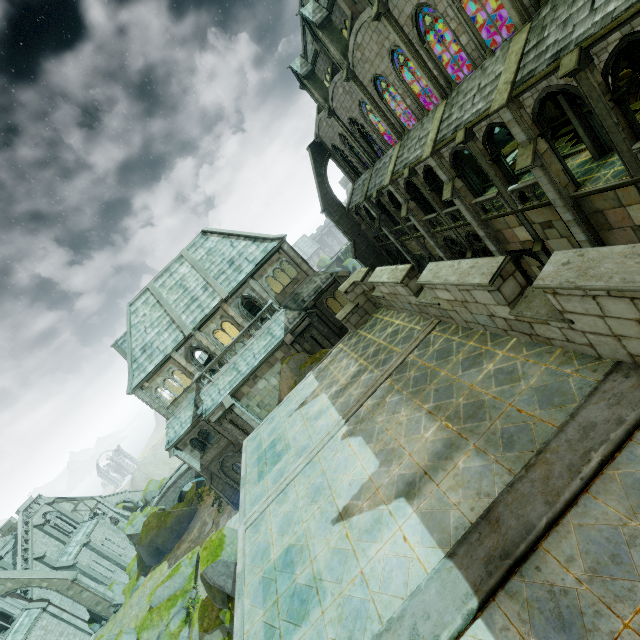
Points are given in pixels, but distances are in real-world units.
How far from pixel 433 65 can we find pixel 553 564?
2374 cm

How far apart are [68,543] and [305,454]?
48.2 meters

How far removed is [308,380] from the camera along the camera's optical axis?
14.1m

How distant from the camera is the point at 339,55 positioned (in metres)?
23.4

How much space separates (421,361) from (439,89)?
750 inches

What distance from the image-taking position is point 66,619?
1264 inches

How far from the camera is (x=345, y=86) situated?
85.3 ft

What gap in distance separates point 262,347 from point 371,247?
1943 cm

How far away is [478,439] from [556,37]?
15.5 metres

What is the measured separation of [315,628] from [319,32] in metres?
31.7

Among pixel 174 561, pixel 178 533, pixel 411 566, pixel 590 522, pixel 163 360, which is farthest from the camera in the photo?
pixel 178 533

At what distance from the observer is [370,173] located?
102 feet

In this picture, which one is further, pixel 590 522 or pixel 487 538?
pixel 487 538

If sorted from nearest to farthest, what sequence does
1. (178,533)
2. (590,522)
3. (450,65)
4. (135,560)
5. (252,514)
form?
1. (590,522)
2. (252,514)
3. (178,533)
4. (135,560)
5. (450,65)

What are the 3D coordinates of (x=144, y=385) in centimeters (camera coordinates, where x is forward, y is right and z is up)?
(2759, -1513, -565)

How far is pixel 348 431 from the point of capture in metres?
8.99

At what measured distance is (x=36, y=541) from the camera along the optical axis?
122 ft

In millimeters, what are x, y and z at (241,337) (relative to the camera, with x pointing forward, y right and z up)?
(26500, -6501, -1449)

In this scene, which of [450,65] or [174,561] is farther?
[450,65]

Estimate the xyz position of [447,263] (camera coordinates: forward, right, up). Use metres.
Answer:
(7.75, 3.09, 1.37)

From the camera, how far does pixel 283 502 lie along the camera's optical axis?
8.80 m

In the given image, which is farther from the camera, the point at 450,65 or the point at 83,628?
the point at 450,65

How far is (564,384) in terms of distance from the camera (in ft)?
17.6
